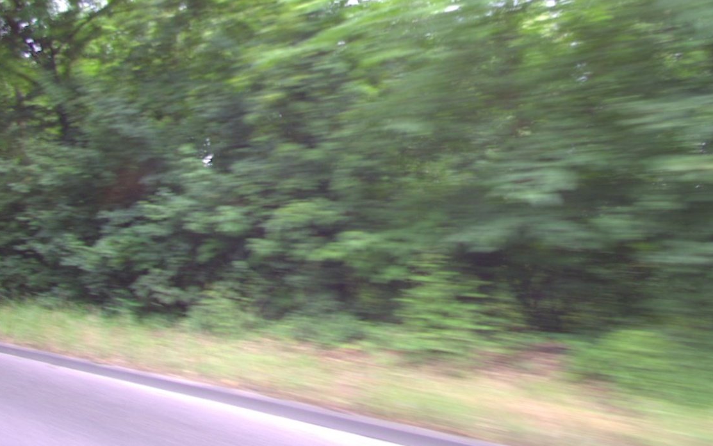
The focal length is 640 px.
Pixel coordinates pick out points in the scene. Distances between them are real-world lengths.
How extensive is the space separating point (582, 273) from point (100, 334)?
21.6ft

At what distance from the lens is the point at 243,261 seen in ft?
31.5

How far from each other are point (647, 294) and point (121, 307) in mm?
8515

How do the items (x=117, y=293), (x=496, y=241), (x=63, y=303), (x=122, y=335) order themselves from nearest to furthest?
(x=496, y=241) → (x=122, y=335) → (x=117, y=293) → (x=63, y=303)

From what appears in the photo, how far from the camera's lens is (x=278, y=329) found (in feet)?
28.6

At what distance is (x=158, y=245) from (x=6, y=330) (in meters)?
2.78

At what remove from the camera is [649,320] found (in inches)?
283

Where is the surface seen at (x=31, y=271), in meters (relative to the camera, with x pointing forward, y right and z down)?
(12.45, -6.48, 0.94)

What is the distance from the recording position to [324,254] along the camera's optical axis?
28.5 ft

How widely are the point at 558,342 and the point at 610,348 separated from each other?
0.65 m

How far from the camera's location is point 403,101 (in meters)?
7.04

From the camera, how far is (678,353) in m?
5.64

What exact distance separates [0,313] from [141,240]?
3730mm

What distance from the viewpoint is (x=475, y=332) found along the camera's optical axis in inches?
251

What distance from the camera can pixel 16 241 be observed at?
41.2 ft

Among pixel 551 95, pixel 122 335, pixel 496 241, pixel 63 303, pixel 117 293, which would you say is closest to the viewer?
pixel 496 241

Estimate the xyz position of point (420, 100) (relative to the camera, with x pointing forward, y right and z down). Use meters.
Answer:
(7.24, 0.71, -1.33)

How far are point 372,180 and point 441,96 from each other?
3120 mm

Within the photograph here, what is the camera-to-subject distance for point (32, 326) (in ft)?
30.9

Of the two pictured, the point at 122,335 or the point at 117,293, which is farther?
the point at 117,293

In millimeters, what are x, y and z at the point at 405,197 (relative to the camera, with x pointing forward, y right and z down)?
(9375, 699, -365)

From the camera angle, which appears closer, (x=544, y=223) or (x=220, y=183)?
(x=544, y=223)
